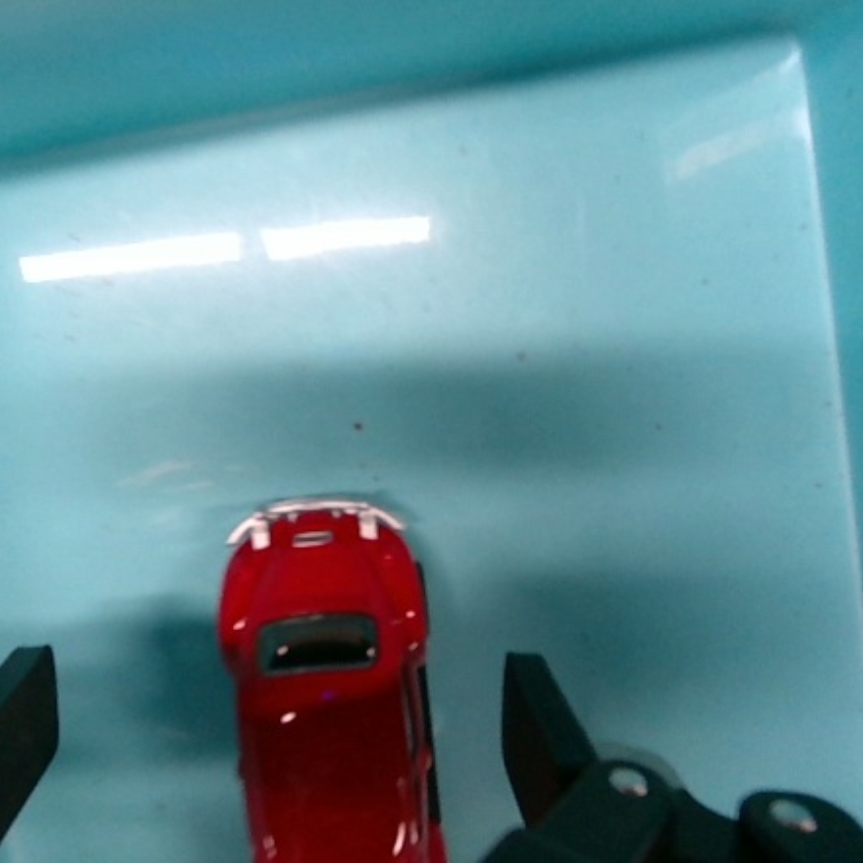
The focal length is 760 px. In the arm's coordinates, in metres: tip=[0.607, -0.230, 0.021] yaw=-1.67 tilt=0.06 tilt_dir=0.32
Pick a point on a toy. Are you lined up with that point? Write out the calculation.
Toy: pixel (328, 675)
Spot straight below the gripper: (286, 671)
Gap right in the picture ≈ 0.009 m
Gap up in the picture ≈ 0.007 m
Picture right, in the arm's axes = (cos(yaw), sin(yaw)) = (cos(-1.67), sin(-1.67)) = (-0.099, -0.995)
Picture up, in the arm's axes = (-sin(yaw), cos(yaw)) = (0.995, -0.099)
Move = gap right · picture right + gap up · picture up = 0.009 · (-0.099, -0.995) + 0.007 · (0.995, -0.099) = (0.006, -0.010) m
Target = tip + move = (0.607, -0.230) + (0.006, -0.010) = (0.613, -0.240) m
Length of the move = √(0.006² + (-0.010)²) = 0.012 m
Lined up (within 0.02 m)? 0.012 < 0.02, so yes
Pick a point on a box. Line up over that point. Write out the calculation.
Box: pixel (99, 414)
Spot straight below the gripper: (286, 671)
Gap right in the picture ≈ -0.045 m
Gap up in the picture ≈ 0.055 m
Picture right, in the arm's axes = (cos(yaw), sin(yaw)) = (cos(-1.67), sin(-1.67)) = (-0.099, -0.995)
Picture up, in the arm's axes = (-sin(yaw), cos(yaw)) = (0.995, -0.099)
Move = gap right · picture right + gap up · picture up = -0.045 · (-0.099, -0.995) + 0.055 · (0.995, -0.099) = (0.059, 0.039) m
Target = tip + move = (0.607, -0.230) + (0.059, 0.039) = (0.666, -0.191) m
Length of the move = √(0.059² + 0.039²) = 0.071 m
Lined up before the move (within 0.02 m)? 0.071 ≥ 0.02, so no
